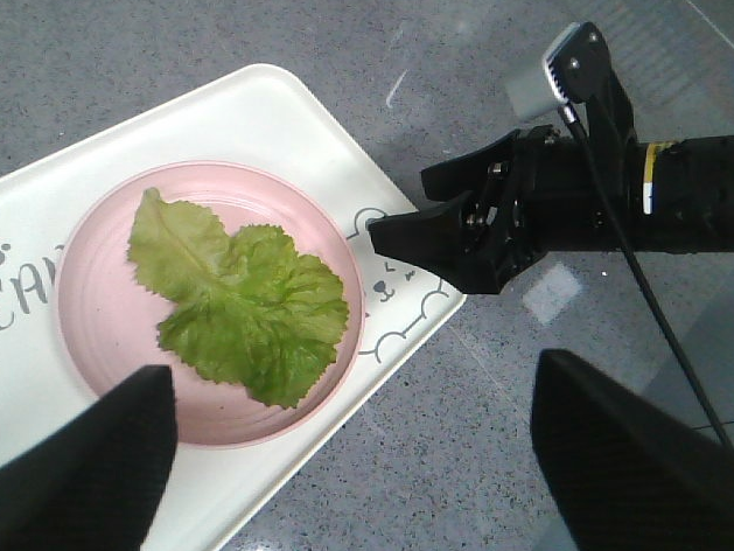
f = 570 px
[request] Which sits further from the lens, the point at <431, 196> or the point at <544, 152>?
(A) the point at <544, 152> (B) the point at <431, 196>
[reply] B
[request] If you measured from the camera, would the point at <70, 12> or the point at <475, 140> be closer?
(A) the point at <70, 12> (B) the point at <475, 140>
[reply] A
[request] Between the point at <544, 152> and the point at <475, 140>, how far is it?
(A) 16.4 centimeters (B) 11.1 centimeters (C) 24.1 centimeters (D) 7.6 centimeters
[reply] C
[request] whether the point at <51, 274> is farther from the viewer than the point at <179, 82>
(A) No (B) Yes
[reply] A
